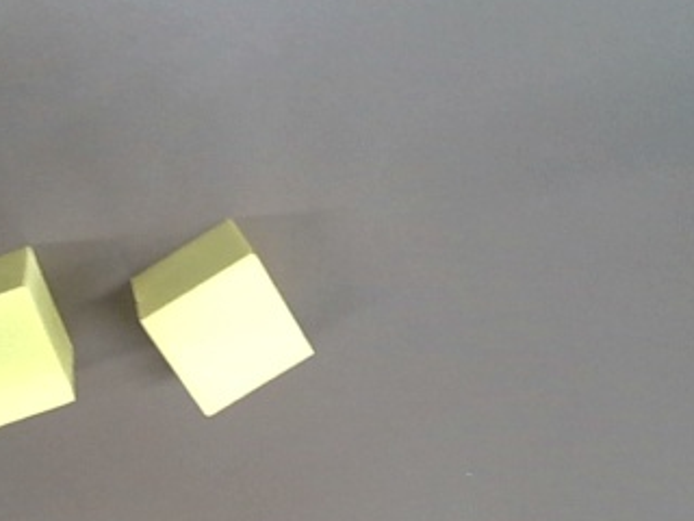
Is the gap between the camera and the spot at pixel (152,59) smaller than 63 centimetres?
Yep.

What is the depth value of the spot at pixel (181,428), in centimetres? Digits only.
46.1

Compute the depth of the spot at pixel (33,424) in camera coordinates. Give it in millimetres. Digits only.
433

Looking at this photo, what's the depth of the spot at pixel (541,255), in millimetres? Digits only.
495

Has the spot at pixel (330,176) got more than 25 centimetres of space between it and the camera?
Yep.

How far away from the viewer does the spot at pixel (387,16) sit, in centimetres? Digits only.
42.6

